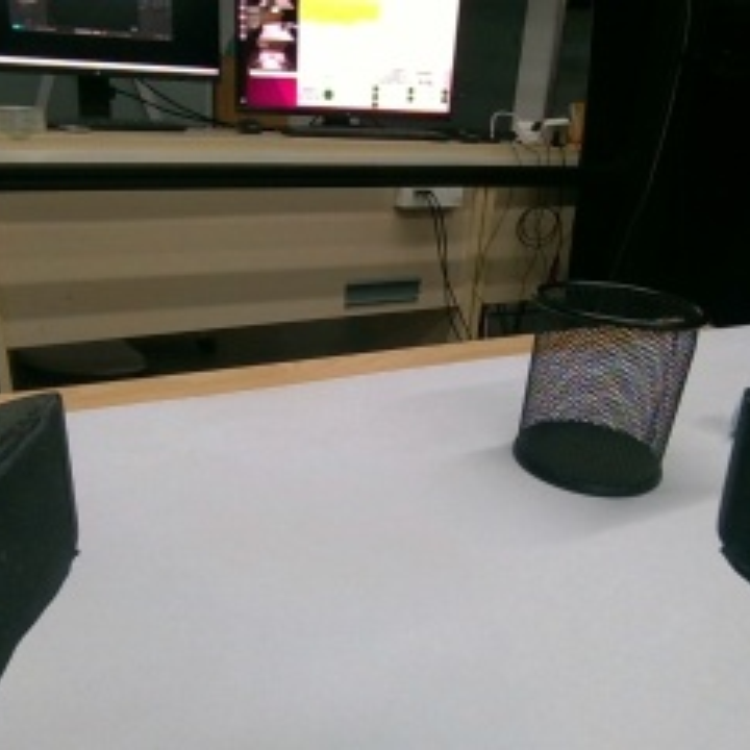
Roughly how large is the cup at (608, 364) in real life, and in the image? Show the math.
Real size ~ 12.4 cm
Edges: (583, 492), (625, 284)
Apparent size = sqrt((625 - 583)**2 + (492 - 284)**2) = 212 px
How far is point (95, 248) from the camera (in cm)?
139.3
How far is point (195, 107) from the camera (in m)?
1.868
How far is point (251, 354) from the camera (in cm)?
219.6
